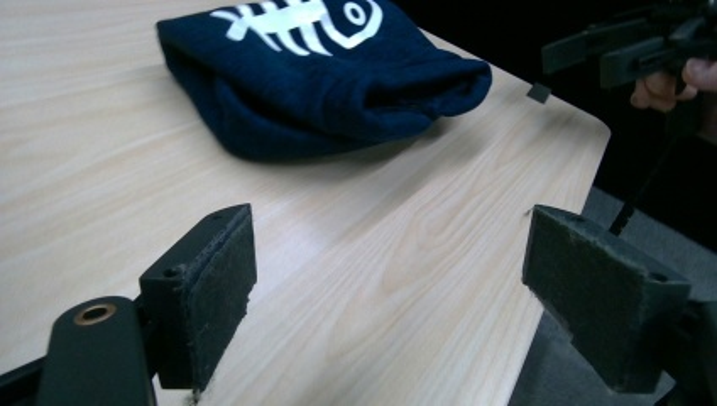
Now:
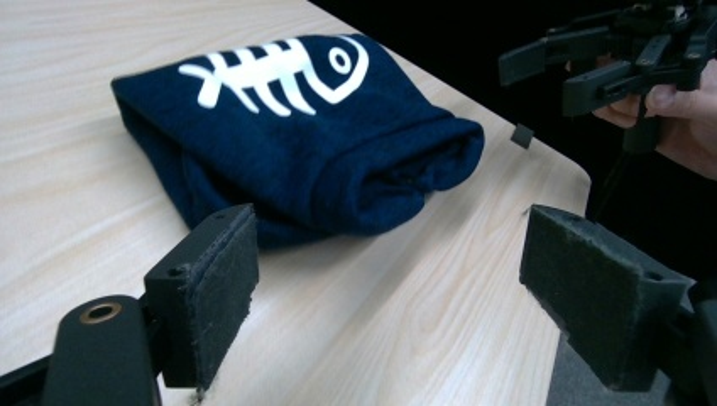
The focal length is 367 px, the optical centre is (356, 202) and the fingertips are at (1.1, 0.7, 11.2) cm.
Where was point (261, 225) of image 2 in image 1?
[280, 130]
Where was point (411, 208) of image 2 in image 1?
[416, 121]
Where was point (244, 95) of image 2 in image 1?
[267, 38]
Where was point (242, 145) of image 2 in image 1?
[265, 67]
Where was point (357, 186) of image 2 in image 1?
[363, 89]
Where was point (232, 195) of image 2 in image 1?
[255, 106]
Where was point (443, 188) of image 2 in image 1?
[450, 114]
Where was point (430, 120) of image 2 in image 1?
[438, 60]
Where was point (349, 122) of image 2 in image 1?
[362, 61]
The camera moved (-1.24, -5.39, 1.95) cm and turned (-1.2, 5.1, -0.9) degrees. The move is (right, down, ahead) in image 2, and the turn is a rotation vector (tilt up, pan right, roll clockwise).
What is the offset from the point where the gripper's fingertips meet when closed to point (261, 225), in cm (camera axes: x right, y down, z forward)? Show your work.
Same point in image 1: (280, 130)
Lens distortion: small
With the camera's turn undone = (280, 130) rotated by (1.2, -5.1, 0.9) degrees = (246, 119)
Disparity in y = 119 - 225 = -106 px
Pixels from centre = 119 - 202 = -83 px
Depth = (focal length * move down - pixels from centre * move ahead) / disparity = (367 * (-5.39) - (-83) * 1.95) / (-106) = (-1978.13 - (-161.85)) / (-106) = -1816.28 / (-106) = 17.1 cm
Right of the camera = (x - centre x) * depth / focal length = (261 - 356) * 17.1 / 367 = -4.4 cm
Down from the camera = (y - centre y) * depth / focal length = (225 - 202) * 17.1 / 367 = 1.1 cm
From the fingertips = (right, down, depth) - fingertips = (-4.4, 1.1, 17.1) - (1.1, 0.7, 11.2) = (-5.5, 0.4, 5.9) cm
Between the fingers? no
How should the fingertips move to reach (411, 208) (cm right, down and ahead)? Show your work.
Same point in image 1: (416, 121)
Lens distortion: small
With the camera's turn undone = (416, 121) rotated by (1.2, -5.1, 0.9) degrees = (384, 114)
Disparity in y = 114 - 208 = -94 px
Pixels from centre = 114 - 202 = -88 px
Depth = (focal length * move down - pixels from centre * move ahead) / disparity = (367 * (-5.39) - (-88) * 1.95) / (-94) = (-1978.13 - (-171.6)) / (-94) = -1806.53 / (-94) = 19.2 cm
Right of the camera = (x - centre x) * depth / focal length = (411 - 356) * 19.2 / 367 = 2.9 cm
Down from the camera = (y - centre y) * depth / focal length = (208 - 202) * 19.2 / 367 = 0.3 cm
From the fingertips = (right, down, depth) - fingertips = (2.9, 0.3, 19.2) - (1.1, 0.7, 11.2) = (1.8, -0.4, 8.0) cm
Between the fingers? no
